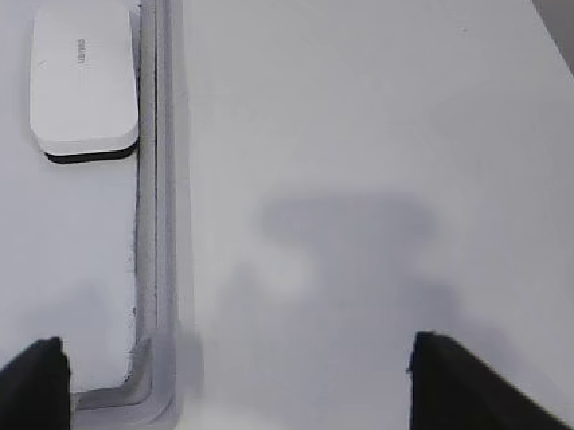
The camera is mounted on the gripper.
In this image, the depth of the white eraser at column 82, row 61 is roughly 42.0 centimetres.
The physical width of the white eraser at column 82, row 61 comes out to 6.4 centimetres.
